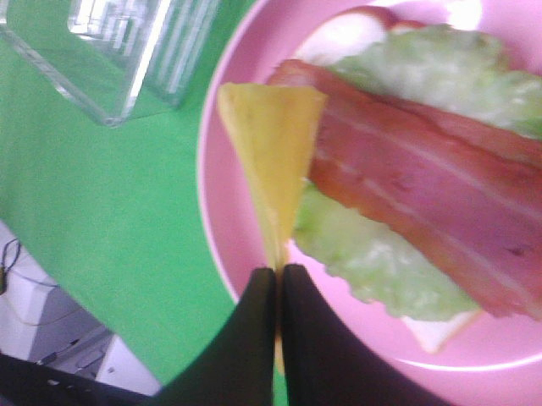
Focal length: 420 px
how about the point at (528, 375), is it farther than 8 cm from the camera
Reply YES or NO.
Answer:
YES
Which is nearer to the camera, would you say: the point at (533, 311) or the point at (395, 97)?
Answer:
point at (533, 311)
Between the point at (61, 169) and the point at (533, 311), how far is it in centimetres? A rough figure will do.
Answer:
33
Based on this photo, what's the distance between the point at (528, 375) and the point at (364, 178) in centimetres? A rough figure will do.
Answer:
10
